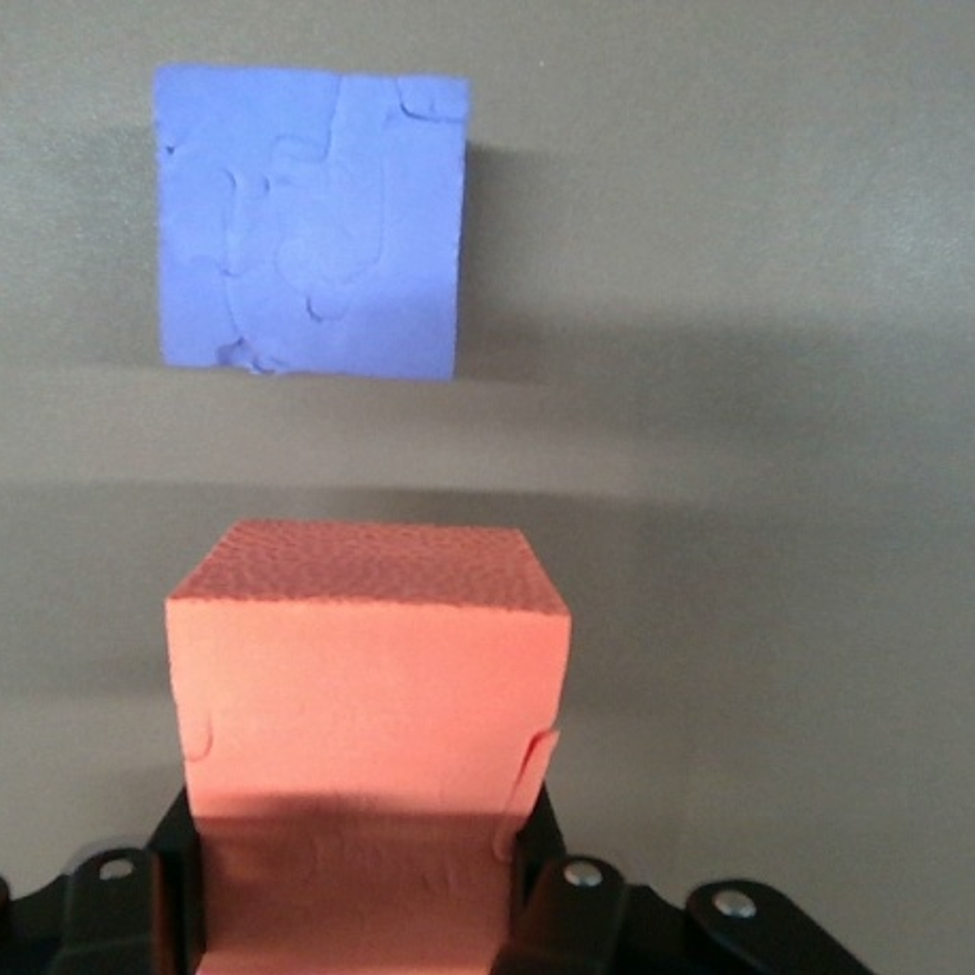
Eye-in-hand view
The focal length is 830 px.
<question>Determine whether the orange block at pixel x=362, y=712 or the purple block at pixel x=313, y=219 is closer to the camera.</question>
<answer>The orange block</answer>
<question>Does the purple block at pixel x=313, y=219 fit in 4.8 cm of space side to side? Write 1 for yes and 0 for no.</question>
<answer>0</answer>
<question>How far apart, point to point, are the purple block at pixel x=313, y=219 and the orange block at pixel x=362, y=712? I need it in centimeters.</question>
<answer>10.2 cm</answer>
